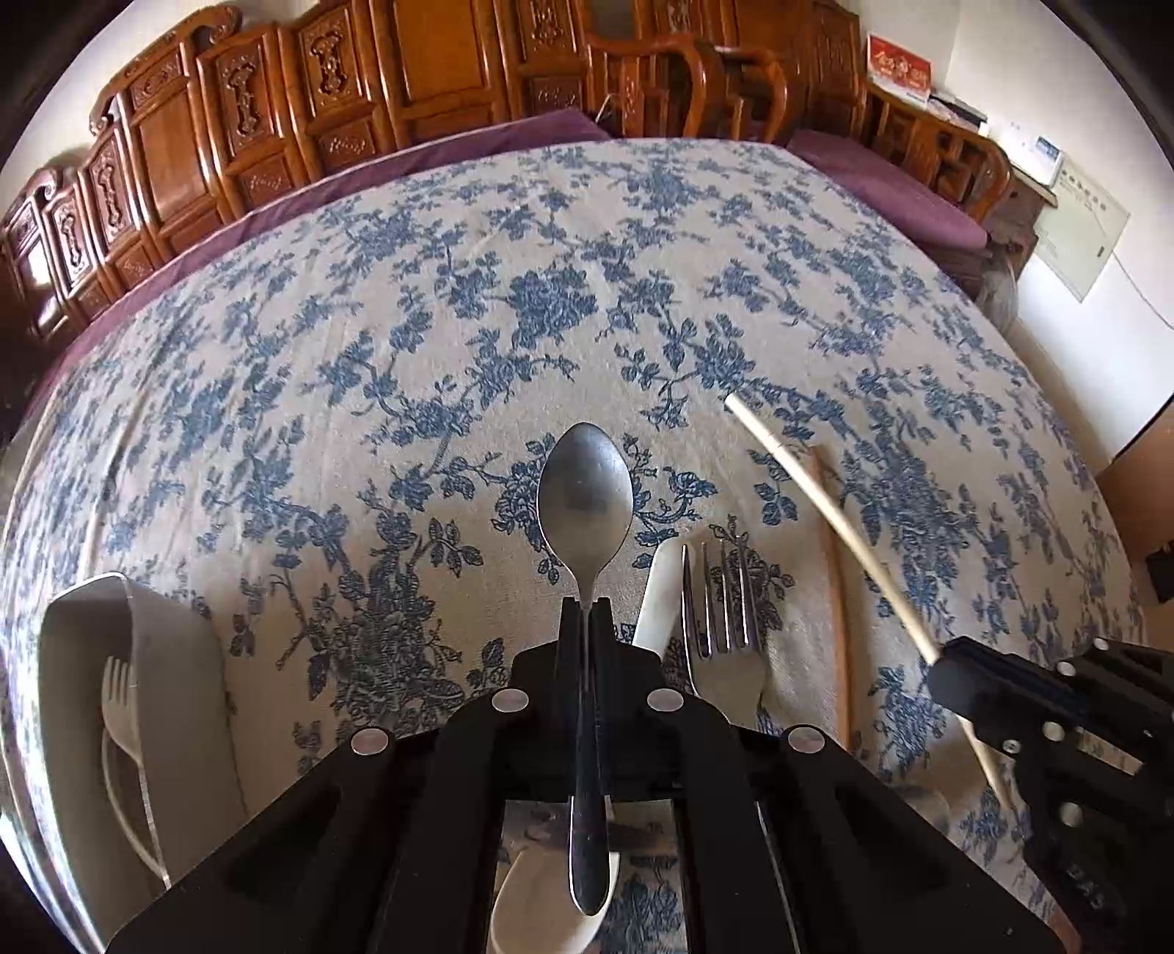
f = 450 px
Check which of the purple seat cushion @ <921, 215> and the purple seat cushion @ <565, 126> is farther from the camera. the purple seat cushion @ <565, 126>
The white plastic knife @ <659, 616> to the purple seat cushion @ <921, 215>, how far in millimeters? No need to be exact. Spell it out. nine hundred eleven millimetres
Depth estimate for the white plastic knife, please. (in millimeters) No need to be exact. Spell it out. one hundred forty-two millimetres
